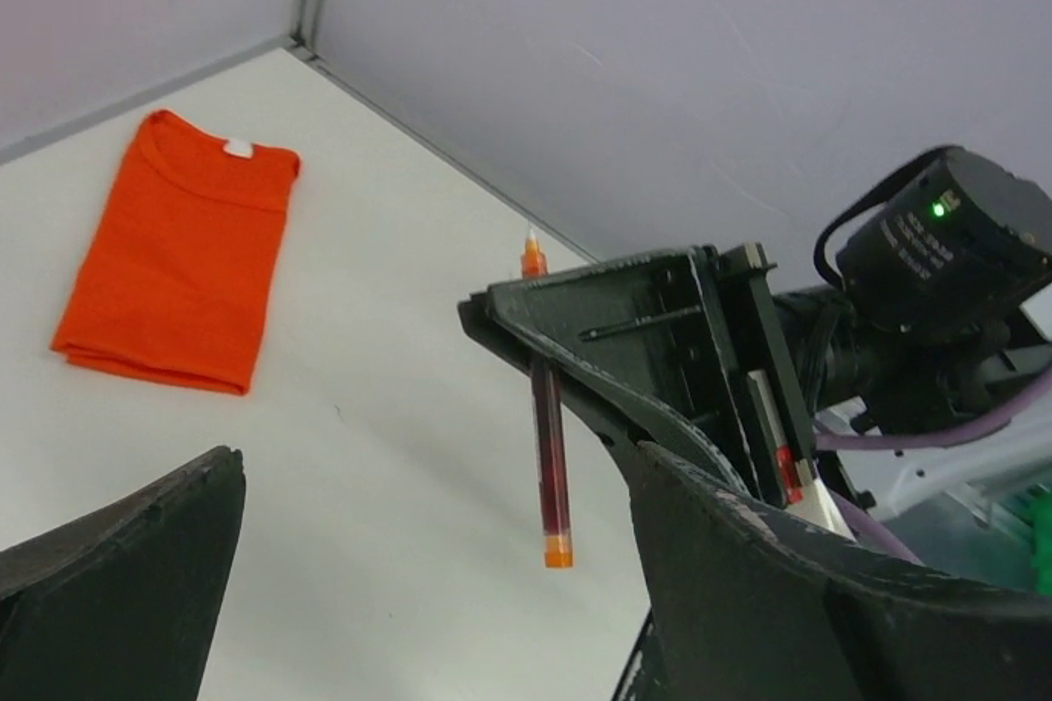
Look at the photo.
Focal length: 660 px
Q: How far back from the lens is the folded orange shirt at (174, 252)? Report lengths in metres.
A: 0.584 m
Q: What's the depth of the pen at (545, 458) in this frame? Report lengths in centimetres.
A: 22.4 cm
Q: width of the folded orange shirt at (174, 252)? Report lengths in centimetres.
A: 15.2 cm
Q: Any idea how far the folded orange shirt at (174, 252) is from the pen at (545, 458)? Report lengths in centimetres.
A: 47.1 cm
